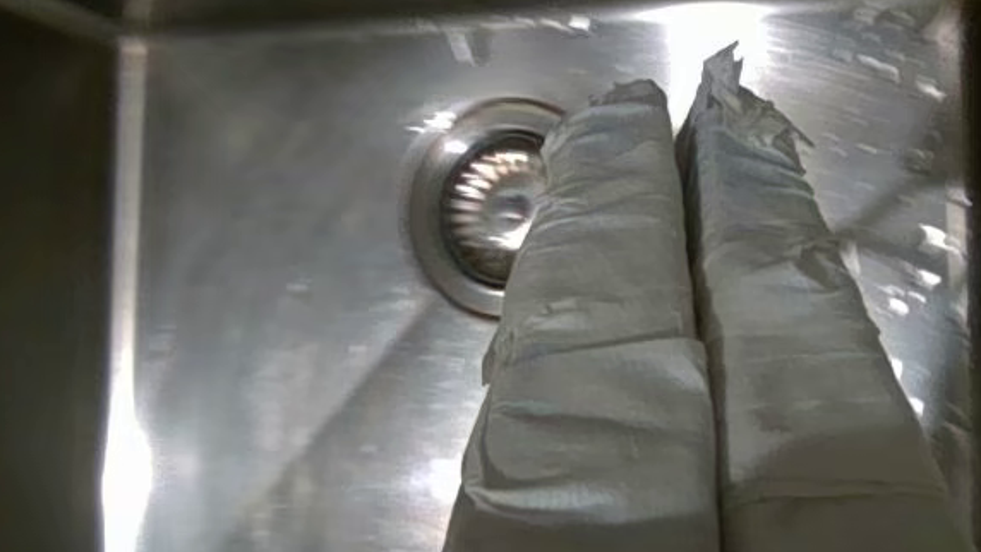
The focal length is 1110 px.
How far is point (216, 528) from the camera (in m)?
0.619
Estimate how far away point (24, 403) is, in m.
0.567
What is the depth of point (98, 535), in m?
0.614
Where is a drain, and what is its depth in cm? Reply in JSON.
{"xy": [481, 167], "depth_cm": 58.7}
